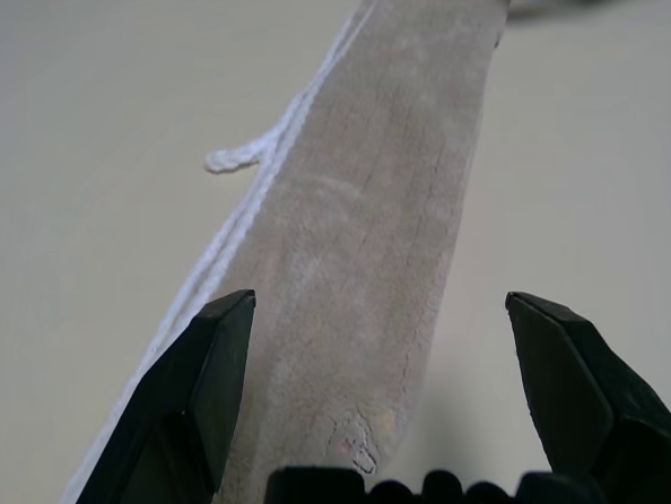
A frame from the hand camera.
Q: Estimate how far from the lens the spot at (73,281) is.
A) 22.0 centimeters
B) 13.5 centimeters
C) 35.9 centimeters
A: A
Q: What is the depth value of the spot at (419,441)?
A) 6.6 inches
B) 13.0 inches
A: A
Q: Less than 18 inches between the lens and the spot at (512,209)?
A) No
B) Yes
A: B
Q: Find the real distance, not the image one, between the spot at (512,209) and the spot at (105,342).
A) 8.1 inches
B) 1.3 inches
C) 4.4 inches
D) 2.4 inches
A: A
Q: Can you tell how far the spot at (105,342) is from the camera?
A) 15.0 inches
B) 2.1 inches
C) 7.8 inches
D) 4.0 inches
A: C
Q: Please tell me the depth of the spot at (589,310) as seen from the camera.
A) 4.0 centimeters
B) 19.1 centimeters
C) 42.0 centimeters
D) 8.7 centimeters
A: B
